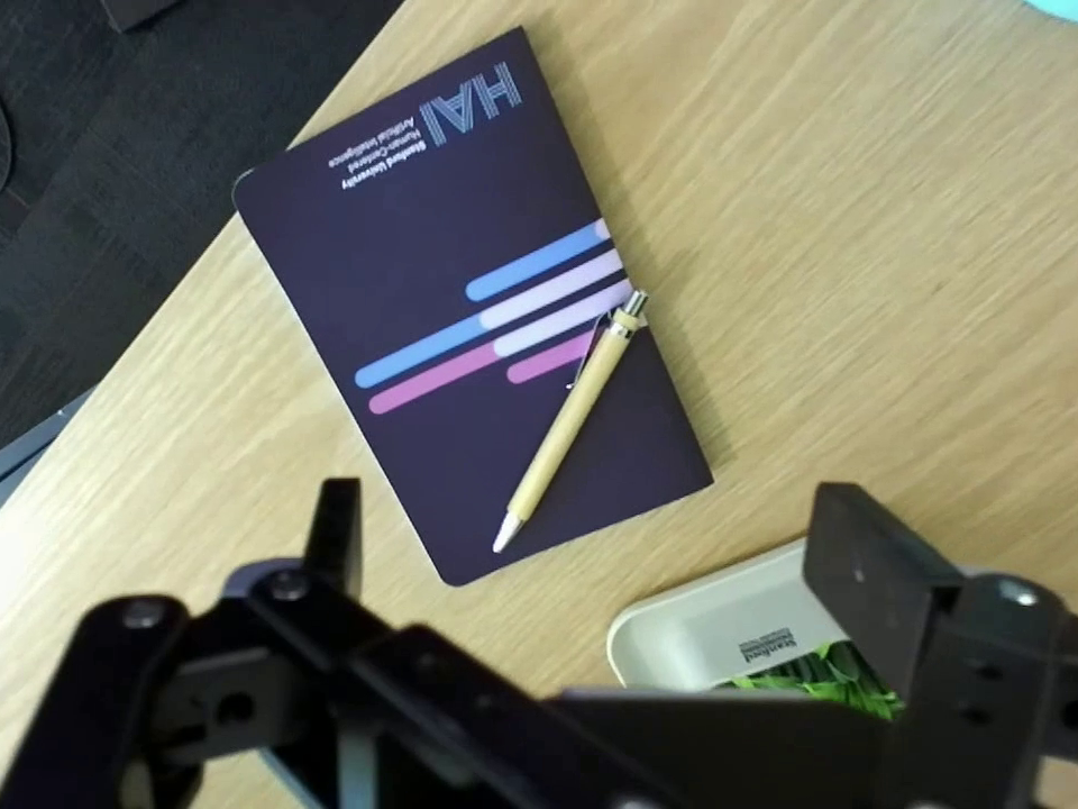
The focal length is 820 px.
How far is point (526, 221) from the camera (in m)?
0.341
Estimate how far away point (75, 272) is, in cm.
121.7
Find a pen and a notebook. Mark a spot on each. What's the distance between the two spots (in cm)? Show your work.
Pen: pixel (629, 321), depth ≈ 34.4 cm
Notebook: pixel (423, 217), depth ≈ 34.3 cm
Difference across the image ≈ 9.6 cm
Depth difference = 34.4 − 34.3 = 0.1 cm
Straight-line distance = √(difference across the image² + depth difference²) = √(9.6² + 0.1²) = 9.6 cm
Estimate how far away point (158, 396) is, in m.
0.390
